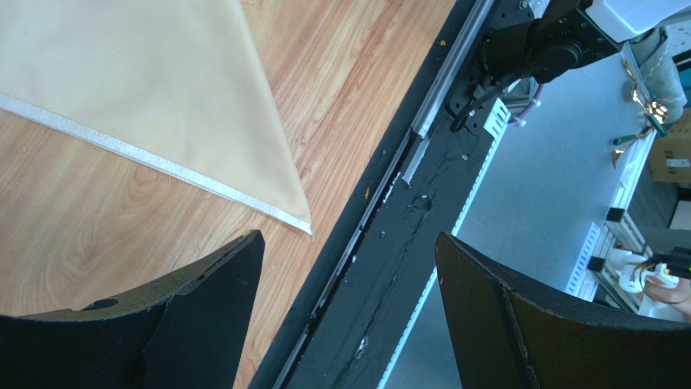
**how far is the thin pale peach-beige cloth napkin located at 133,73 away from the gripper tips
(Unit: millimeters) Just the number.**
216

